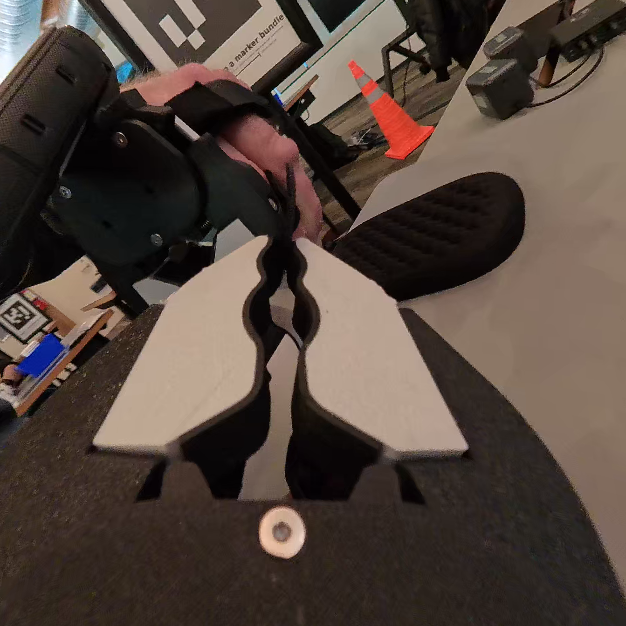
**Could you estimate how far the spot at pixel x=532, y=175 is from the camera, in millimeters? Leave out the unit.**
306

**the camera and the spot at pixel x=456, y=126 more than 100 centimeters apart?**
No

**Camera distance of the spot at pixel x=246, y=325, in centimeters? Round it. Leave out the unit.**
9

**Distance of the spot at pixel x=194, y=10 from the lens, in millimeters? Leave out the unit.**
480

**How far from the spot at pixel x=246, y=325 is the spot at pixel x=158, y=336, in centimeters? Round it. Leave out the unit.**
2

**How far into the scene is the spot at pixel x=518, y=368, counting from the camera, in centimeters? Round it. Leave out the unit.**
21

